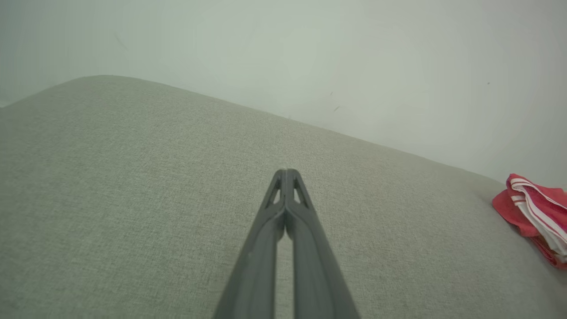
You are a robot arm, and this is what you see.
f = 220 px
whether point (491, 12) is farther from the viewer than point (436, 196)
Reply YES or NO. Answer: YES
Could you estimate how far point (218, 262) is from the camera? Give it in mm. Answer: Looks like 168 millimetres.
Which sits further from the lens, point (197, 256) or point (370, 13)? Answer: Point (370, 13) is more distant.
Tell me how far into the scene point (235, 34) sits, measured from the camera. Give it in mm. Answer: Looks like 497 millimetres.
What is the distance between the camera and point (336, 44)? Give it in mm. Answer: Estimated at 510 millimetres.
